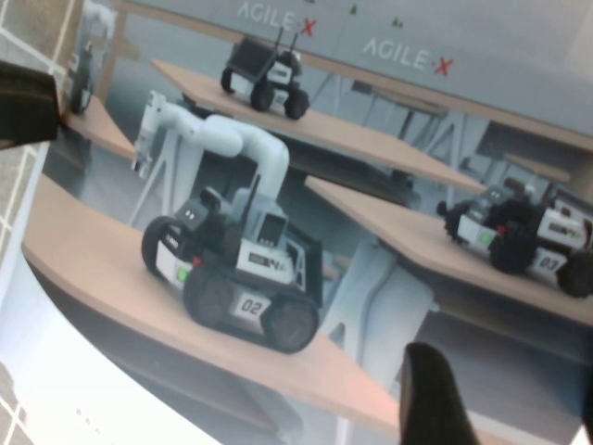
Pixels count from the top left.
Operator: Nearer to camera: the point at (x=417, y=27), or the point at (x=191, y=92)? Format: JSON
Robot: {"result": "point at (x=417, y=27)"}
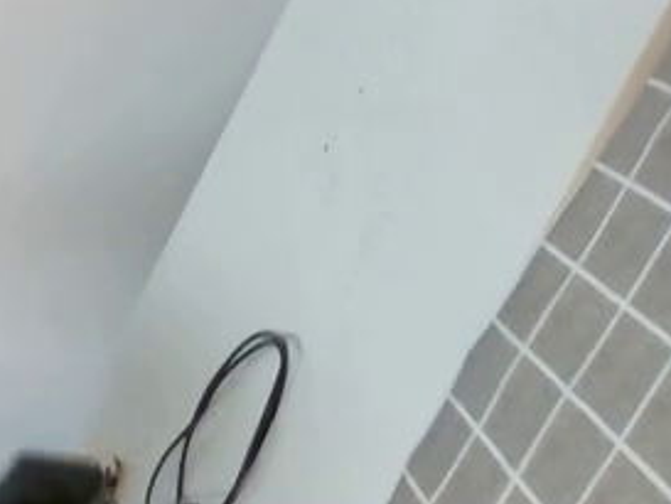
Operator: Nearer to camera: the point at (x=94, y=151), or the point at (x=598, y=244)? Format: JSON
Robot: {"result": "point at (x=598, y=244)"}
